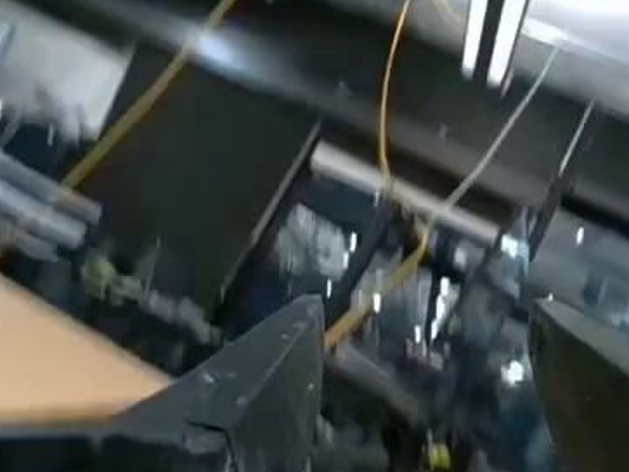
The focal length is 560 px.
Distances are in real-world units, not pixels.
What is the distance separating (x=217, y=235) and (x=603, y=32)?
1912 millimetres

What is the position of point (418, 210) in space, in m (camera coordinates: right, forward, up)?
(0.499, 2.642, 0.120)

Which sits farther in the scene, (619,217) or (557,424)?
(619,217)

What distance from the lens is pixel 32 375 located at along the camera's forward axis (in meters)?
0.767

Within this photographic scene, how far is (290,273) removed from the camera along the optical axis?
2.592 meters

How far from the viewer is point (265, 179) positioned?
2636 mm

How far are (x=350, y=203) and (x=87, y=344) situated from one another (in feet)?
5.579

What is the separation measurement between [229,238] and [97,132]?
0.837 metres

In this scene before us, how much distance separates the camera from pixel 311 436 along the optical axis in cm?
9.3

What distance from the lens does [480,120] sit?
106.93 inches

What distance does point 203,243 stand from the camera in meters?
2.574

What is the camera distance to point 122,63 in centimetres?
282.7

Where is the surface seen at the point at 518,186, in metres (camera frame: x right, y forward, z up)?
(0.995, 2.641, 0.240)

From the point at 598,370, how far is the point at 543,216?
9.027ft

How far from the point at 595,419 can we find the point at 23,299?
126.3cm

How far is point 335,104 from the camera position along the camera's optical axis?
2.716 metres

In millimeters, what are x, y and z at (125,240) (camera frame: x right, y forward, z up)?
(-833, 2588, -17)

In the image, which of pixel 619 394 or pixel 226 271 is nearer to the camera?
pixel 619 394

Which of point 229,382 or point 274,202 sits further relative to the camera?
point 274,202

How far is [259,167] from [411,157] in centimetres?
73.1

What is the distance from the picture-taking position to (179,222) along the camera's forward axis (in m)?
2.599
